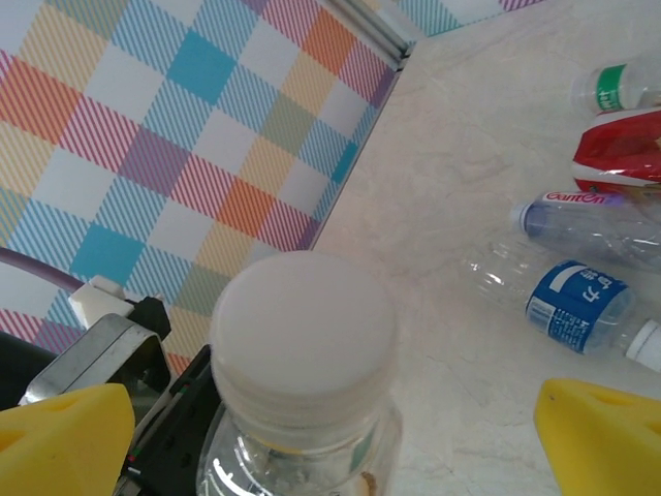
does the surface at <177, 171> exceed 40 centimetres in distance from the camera yes
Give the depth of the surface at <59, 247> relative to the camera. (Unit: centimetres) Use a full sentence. The surface at <59, 247> sits 62.7 centimetres from the camera.
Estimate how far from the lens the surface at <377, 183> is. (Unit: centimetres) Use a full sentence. The surface at <377, 183> is at a depth of 66.2 centimetres.
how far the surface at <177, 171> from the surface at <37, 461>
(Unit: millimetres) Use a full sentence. The surface at <177, 171> and the surface at <37, 461> sit about 673 millimetres from each other.
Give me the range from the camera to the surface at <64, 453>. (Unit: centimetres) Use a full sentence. The camera is separated from the surface at <64, 453> by 7.1 centimetres.
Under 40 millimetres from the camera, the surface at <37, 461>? no
